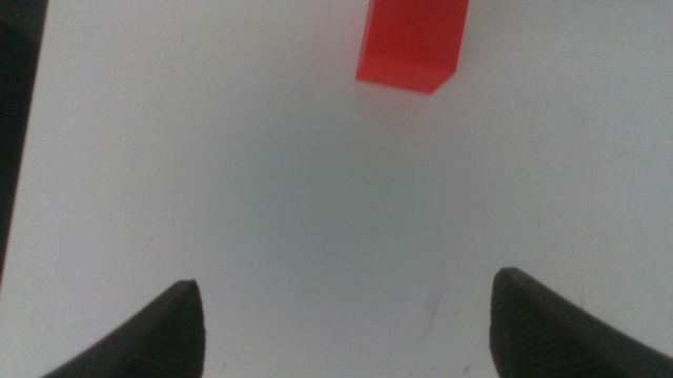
Identify whichever of the spot at pixel (x=334, y=138) and the small bright red matte cube at (x=411, y=44) lies farther from the camera.
Answer:
the spot at pixel (x=334, y=138)
Work out how far the spot at pixel (x=562, y=291) is from the camera's viewpoint. No need to be exact.
Answer:
306 millimeters
What distance separates the spot at pixel (x=113, y=180) from the camera? No need to be exact.
Answer:
287 millimeters
What's the depth to the spot at pixel (x=611, y=172)? No need to be exact.
Answer:
306 millimeters
